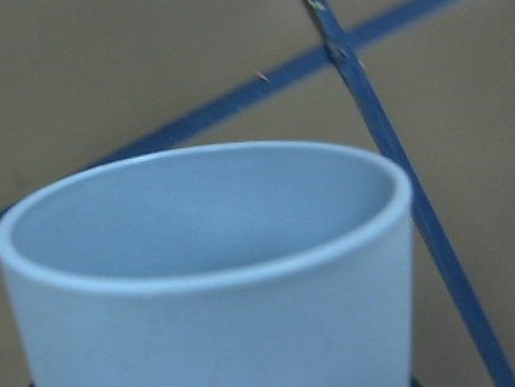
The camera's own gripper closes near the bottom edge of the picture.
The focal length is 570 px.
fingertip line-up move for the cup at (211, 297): Left by 0 centimeters; up by 3 centimeters
